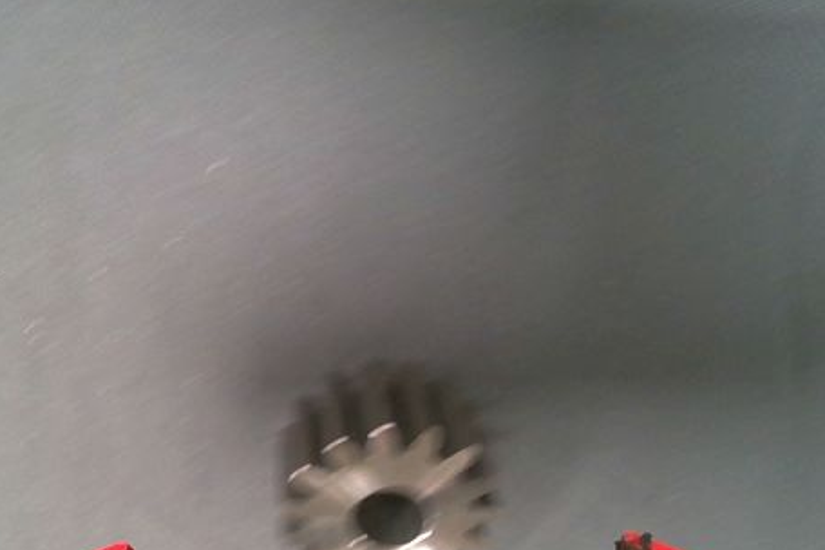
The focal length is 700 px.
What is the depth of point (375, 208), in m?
0.126
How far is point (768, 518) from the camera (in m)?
0.168
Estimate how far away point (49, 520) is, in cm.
15.9
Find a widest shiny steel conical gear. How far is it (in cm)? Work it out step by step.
Position in the image: (388, 489)
Edge pixels: (284, 480), (487, 480)
Apparent span = 487 - 284 = 203 px
Actual span ≈ 3.8 cm
Distance from the camera = focal length * actual span / apparent span = 700 * 3.8 / 203 = 13.1 cm
